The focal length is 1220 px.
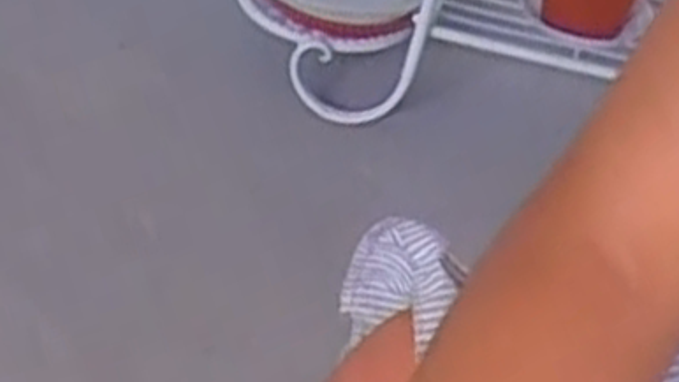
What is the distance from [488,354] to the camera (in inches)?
13.00

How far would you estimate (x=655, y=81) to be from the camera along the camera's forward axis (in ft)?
1.108

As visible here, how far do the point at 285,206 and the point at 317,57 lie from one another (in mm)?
154

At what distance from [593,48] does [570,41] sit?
2.6 cm

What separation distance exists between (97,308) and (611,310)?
799 mm

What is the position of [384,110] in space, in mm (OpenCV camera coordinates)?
(46, -82, 1254)

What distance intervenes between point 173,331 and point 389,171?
0.309 metres

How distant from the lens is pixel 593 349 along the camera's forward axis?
1.088 ft

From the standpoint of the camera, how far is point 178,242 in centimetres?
114.4

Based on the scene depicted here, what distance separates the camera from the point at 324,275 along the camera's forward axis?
3.866 ft

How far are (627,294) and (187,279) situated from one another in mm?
825

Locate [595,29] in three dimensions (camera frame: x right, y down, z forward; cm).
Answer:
(24.9, -15.7, 120.5)

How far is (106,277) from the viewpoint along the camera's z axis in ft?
3.583

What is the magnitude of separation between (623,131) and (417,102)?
0.916 m

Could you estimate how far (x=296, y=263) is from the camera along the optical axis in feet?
3.867

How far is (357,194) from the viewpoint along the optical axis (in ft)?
4.091

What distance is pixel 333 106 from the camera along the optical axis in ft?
4.109

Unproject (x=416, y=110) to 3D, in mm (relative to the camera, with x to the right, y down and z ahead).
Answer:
(78, -82, 1257)
